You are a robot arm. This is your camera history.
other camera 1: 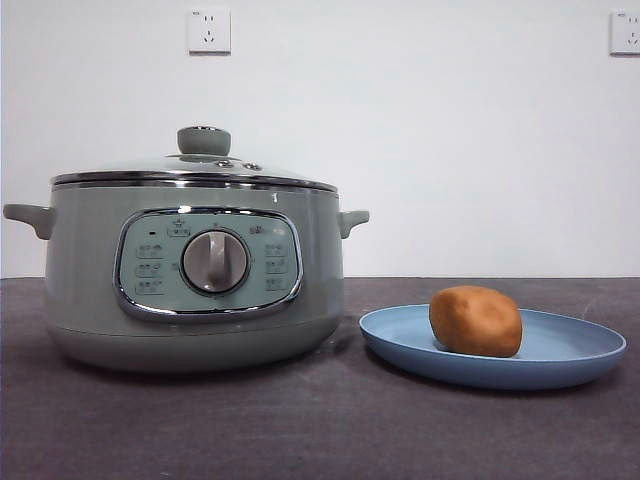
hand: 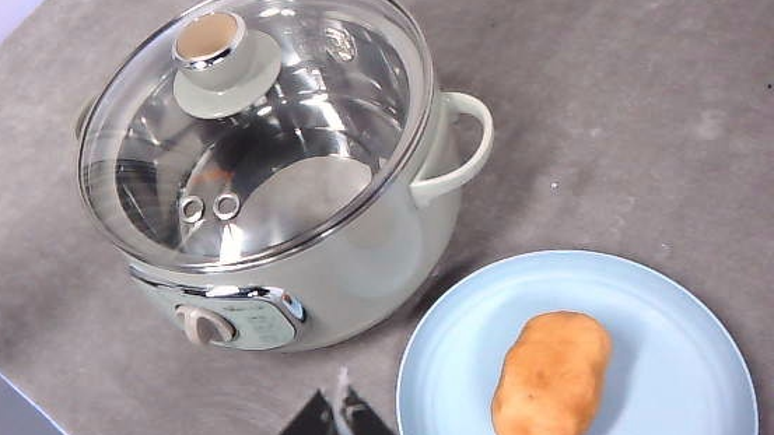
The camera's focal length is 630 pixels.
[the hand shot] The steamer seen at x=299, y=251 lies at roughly 0.35 m from the camera.
